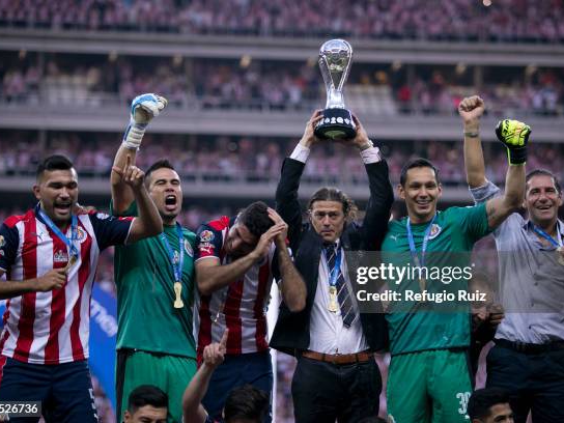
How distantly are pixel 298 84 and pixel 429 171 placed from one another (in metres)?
62.1

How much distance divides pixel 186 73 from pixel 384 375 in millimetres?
35936

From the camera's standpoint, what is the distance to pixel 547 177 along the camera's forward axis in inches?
533

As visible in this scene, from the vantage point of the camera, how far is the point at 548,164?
240ft

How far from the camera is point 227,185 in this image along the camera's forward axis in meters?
70.4

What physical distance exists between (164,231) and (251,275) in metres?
0.64

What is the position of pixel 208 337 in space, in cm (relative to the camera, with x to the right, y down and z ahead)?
(-49, 84, 1326)

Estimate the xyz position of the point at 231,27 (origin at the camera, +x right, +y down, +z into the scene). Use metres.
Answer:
(-1.91, -6.99, 75.57)

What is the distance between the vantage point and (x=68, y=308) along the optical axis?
483 inches

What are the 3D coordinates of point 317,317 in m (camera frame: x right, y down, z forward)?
(0.23, 0.68, 12.79)

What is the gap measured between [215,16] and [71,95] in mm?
6528

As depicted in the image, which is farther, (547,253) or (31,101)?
(31,101)

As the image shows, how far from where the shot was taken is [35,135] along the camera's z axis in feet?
242

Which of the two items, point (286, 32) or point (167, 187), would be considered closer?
point (167, 187)

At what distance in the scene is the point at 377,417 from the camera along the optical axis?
1115cm

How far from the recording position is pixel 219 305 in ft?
43.0

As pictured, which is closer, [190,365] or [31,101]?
[190,365]

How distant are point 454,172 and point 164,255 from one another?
192ft

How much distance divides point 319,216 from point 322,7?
216 feet

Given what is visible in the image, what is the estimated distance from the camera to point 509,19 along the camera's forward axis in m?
77.8

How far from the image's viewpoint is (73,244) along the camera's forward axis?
40.6ft
